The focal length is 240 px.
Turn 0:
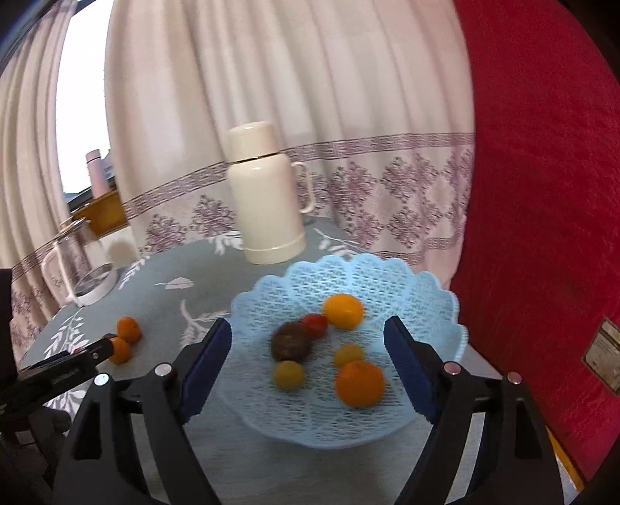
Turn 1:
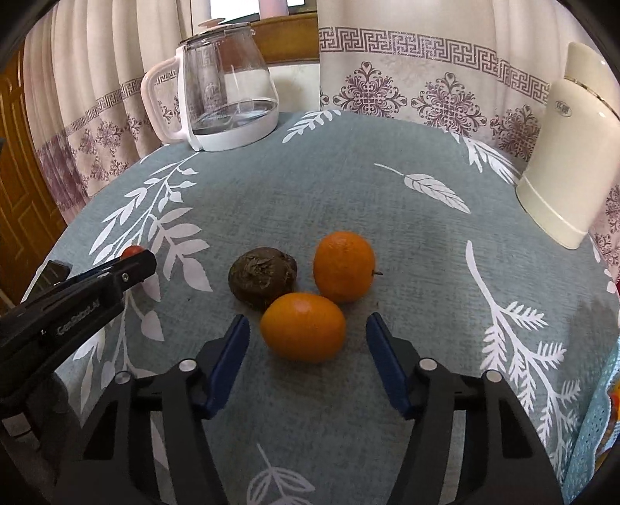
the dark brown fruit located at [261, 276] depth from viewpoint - 0.13 m
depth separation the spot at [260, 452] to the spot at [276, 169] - 0.16 m
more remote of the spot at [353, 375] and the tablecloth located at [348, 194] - the tablecloth located at [348, 194]
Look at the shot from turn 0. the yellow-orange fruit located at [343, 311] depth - 0.23 m
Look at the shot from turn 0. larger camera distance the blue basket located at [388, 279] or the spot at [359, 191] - the spot at [359, 191]
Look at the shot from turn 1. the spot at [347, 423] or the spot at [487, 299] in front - the spot at [347, 423]
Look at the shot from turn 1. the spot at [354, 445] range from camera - 0.09 m
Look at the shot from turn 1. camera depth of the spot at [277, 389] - 0.11 m
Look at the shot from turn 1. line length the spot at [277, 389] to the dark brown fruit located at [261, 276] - 0.06 m
